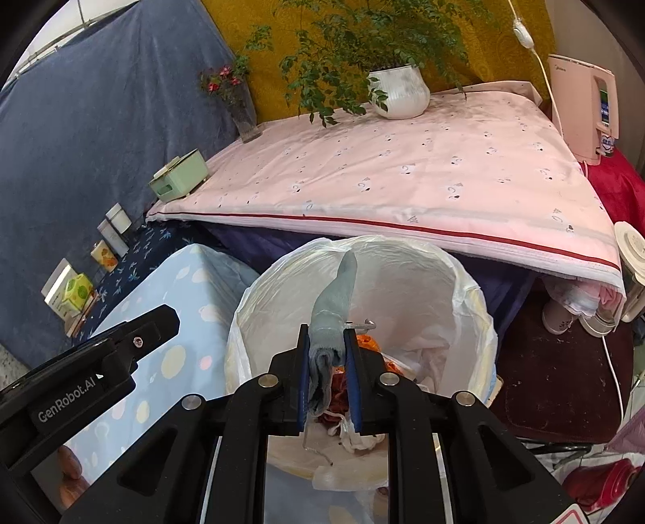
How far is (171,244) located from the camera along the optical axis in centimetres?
76.5

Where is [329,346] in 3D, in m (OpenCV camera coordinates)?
(0.003, 0.033, 0.105)

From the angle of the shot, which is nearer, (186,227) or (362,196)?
(362,196)

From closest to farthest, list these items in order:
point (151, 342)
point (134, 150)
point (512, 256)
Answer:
point (151, 342)
point (512, 256)
point (134, 150)

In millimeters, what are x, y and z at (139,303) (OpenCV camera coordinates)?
(-395, 69, 425)

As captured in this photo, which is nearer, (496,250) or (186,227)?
(496,250)

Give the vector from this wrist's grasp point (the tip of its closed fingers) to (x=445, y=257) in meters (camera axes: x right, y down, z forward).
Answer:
(0.114, -0.049, 0.089)

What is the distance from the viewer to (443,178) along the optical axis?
28.5cm

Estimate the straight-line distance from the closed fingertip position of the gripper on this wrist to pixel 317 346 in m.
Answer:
0.02

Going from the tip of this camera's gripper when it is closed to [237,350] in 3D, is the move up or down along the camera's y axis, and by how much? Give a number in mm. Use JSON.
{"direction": "down", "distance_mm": 42}

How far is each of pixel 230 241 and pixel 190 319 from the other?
0.60m

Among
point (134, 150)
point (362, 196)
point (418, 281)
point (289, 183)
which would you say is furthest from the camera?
point (134, 150)

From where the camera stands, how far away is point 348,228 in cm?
30.7

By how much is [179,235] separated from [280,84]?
772mm

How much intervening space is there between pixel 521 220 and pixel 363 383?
233 mm

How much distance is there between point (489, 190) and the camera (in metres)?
0.24

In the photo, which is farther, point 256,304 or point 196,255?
point 196,255

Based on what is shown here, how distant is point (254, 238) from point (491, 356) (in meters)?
0.76

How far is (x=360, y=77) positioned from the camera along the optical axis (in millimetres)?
493

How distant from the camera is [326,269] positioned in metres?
0.31

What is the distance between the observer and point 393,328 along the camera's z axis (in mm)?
368

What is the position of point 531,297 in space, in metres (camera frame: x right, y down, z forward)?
(0.455, 0.058, 0.408)

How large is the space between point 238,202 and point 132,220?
85.5cm

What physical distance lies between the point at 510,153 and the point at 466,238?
0.23 meters

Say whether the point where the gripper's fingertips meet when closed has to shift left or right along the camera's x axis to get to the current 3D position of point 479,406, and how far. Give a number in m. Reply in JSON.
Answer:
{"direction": "right", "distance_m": 0.048}

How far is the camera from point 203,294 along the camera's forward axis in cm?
35.6

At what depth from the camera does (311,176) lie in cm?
41.9
